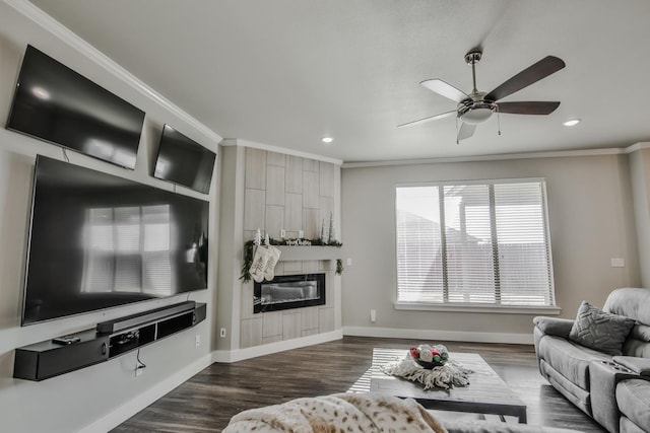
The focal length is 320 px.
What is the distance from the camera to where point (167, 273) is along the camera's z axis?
303 centimetres

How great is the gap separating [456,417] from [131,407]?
2707 millimetres

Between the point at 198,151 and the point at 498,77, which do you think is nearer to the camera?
the point at 498,77

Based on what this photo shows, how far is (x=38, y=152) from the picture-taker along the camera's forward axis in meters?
2.00

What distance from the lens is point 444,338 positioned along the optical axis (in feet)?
15.9

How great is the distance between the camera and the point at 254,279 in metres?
4.14

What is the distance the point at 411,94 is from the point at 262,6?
5.29 ft

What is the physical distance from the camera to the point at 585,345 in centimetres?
299

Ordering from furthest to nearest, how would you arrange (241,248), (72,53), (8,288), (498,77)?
(241,248) → (498,77) → (72,53) → (8,288)

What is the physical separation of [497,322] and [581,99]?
3.16 meters

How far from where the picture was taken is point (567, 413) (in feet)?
8.82

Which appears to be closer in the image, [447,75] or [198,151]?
[447,75]

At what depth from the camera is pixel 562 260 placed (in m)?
4.65

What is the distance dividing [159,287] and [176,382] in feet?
3.58

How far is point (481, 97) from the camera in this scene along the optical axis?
225 centimetres

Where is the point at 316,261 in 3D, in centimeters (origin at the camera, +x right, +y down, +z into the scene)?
(-13, 67, 484)

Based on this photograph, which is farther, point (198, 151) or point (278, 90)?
point (198, 151)

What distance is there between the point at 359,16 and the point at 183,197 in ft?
7.76

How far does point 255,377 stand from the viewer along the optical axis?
3.46 metres

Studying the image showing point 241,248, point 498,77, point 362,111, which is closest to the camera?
point 498,77

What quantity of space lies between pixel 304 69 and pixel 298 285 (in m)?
3.01

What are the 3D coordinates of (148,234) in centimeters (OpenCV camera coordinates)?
(-153, 16, 280)

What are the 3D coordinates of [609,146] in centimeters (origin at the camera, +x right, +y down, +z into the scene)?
(401, -99, 453)
